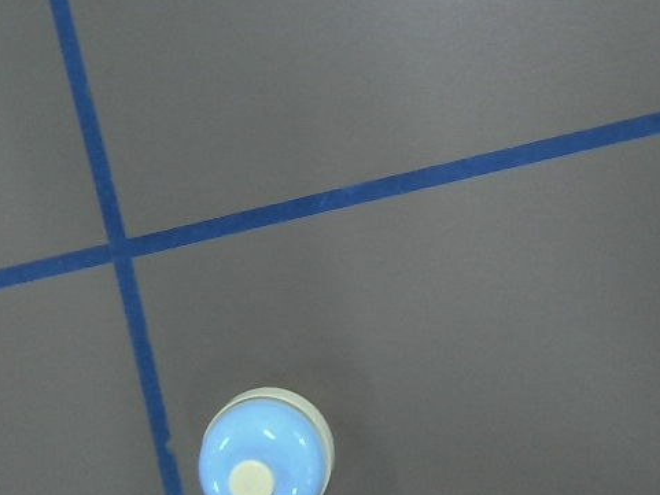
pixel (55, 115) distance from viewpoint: 13 in
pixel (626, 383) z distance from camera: 12 in
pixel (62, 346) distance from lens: 13 in
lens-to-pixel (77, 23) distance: 13 in
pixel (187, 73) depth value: 12 in
